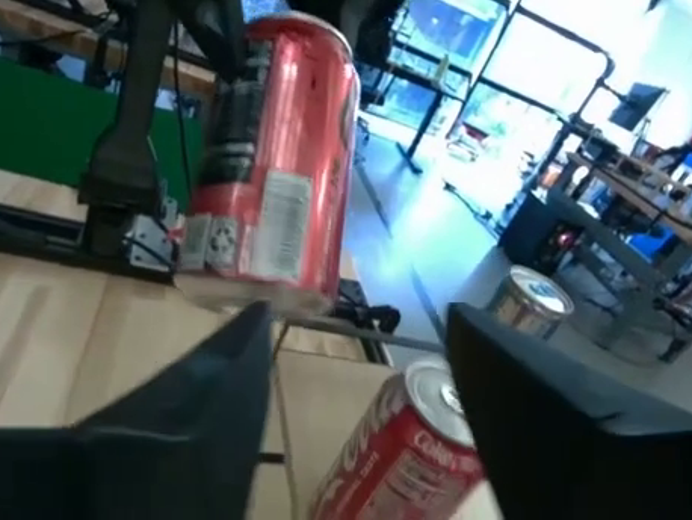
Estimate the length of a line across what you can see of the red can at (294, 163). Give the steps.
True span ≈ 6.0 cm
Endpoints: (204, 154), (350, 169)
Apparent span = √((350 - 204)² + (169 - 154)²) = 147 px
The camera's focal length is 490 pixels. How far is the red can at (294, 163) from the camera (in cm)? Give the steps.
Distance = focal length × true span / apparent span = 490 × 6.0 / 147 = 20.0 cm
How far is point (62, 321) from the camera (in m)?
0.537
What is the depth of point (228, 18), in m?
0.204
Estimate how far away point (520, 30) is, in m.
4.392
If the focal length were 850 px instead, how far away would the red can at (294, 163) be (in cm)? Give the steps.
Distance = focal length × true span / apparent span = 850 × 6.0 / 147 = 34.7 cm
